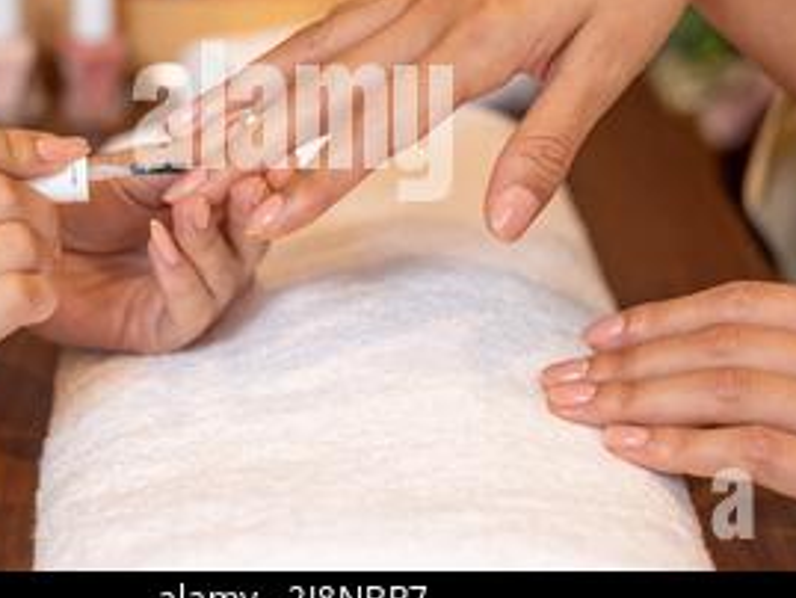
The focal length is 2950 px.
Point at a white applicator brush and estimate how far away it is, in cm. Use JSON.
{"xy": [99, 173], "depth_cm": 98.6}
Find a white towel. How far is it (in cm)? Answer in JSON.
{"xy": [362, 410], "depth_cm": 95.7}
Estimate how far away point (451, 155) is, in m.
1.164
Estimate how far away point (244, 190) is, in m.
0.994
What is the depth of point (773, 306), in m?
0.975
